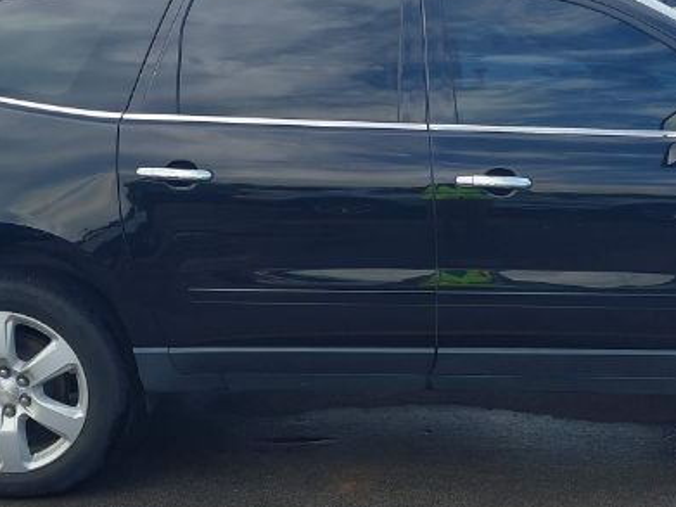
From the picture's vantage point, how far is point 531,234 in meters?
3.73

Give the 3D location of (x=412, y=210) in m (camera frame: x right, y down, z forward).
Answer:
(0.24, -0.14, 3.75)

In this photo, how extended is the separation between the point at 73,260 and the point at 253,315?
24.8 inches

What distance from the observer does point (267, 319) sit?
3.92 meters

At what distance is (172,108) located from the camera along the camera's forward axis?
12.8ft

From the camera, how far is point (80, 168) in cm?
387

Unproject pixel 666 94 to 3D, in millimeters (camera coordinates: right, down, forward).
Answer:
(1102, -534, 3779)

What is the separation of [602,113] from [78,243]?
1797mm

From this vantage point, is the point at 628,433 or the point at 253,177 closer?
the point at 253,177

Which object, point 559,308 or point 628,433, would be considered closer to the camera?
point 559,308

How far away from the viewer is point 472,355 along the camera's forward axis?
389 cm

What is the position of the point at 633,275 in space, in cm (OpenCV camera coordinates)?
(98, 7, 374)

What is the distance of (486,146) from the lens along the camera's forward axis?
3745mm

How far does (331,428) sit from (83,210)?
1462 mm

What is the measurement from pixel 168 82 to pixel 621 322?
173 cm

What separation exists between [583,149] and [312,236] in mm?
939

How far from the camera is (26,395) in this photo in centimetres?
404

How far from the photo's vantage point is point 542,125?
3.77m

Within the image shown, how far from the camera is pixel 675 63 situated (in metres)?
3.78

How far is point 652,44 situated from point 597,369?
1.12 m
